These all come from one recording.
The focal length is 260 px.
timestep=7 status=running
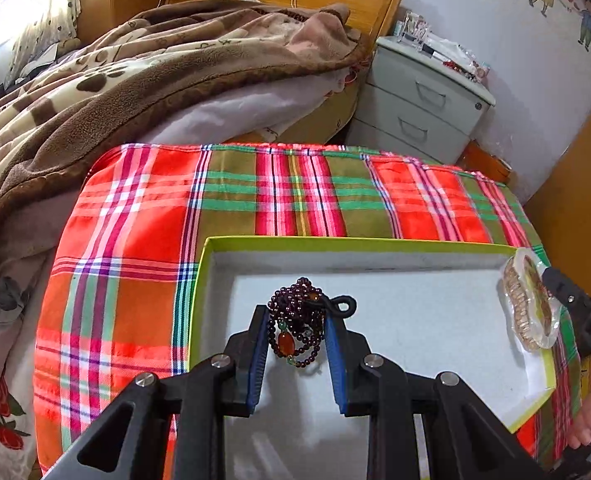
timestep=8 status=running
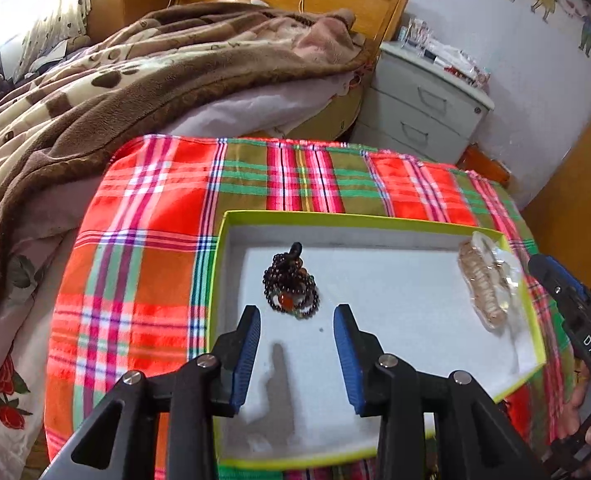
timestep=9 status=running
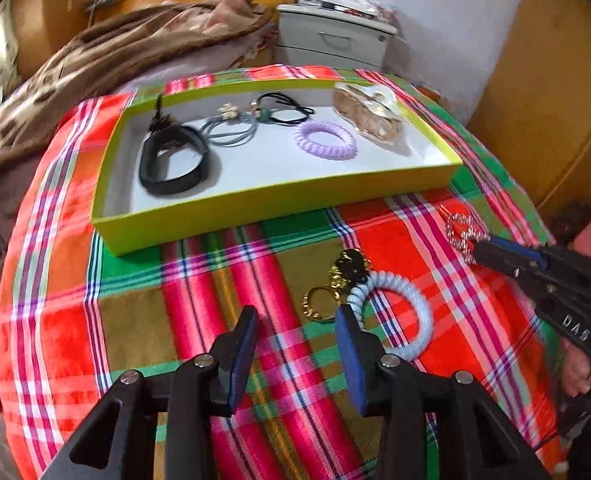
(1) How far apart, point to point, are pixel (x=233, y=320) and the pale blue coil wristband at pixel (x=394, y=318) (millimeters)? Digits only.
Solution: 88
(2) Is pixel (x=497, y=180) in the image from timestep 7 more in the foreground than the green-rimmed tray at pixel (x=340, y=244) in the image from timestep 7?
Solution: no
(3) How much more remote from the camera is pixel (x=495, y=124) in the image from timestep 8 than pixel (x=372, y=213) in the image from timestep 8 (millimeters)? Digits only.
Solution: 569
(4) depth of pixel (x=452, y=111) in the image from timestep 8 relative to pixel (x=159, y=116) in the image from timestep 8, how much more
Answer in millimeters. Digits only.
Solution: 315
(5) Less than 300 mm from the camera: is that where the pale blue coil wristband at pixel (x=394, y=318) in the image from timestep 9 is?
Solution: yes
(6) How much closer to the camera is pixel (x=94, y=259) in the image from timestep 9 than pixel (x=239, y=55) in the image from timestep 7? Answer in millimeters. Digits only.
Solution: 242
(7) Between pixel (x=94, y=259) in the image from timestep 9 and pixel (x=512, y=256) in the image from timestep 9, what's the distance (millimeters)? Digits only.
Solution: 273
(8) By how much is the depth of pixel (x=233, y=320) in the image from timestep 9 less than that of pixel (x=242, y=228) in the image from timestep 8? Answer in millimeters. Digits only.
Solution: 51
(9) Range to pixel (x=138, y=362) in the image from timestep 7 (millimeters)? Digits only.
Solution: 114
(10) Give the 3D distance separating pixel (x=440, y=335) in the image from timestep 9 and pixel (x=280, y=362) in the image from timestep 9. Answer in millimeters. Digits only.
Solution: 96
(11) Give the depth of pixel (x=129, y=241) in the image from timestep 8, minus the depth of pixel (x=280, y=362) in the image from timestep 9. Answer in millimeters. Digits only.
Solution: 49
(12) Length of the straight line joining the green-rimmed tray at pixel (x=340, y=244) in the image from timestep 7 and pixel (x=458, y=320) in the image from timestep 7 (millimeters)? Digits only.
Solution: 117
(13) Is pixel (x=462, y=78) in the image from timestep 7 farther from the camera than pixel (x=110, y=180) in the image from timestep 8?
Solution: yes
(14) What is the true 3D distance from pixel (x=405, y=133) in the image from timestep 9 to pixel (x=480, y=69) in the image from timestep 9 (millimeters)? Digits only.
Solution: 1273
